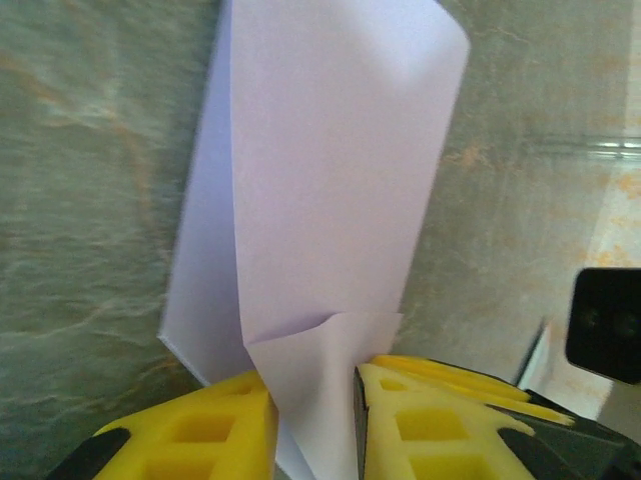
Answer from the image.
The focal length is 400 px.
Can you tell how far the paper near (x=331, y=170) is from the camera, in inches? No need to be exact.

4 in

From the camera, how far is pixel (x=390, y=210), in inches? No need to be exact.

5 in

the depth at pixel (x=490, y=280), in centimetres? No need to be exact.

24 cm

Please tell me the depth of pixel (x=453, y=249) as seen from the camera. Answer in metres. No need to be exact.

0.19 m

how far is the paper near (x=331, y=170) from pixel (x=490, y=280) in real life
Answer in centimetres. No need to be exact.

18 cm

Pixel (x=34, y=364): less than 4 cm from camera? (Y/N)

N

